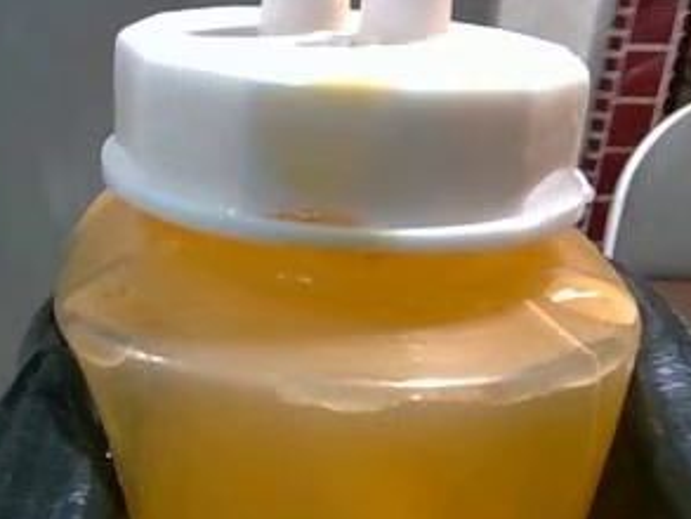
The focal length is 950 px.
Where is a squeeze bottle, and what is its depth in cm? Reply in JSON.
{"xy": [352, 336], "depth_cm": 6.1}
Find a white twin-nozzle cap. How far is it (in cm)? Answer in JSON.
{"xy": [305, 119], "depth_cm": 5.8}
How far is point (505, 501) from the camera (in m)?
0.063
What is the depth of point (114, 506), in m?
0.062
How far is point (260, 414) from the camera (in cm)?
5.9
